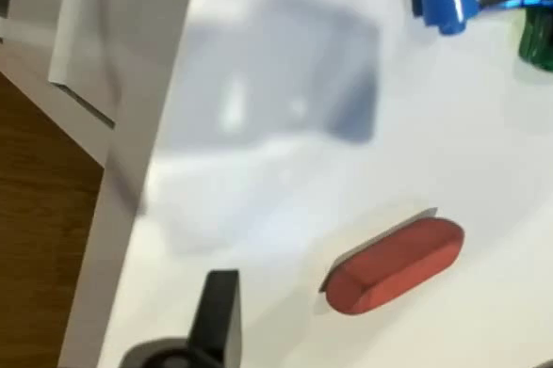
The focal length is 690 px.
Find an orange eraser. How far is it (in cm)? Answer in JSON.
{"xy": [394, 266], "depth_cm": 25.6}
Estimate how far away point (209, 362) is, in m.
0.116
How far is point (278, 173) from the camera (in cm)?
22.8
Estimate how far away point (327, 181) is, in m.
0.241
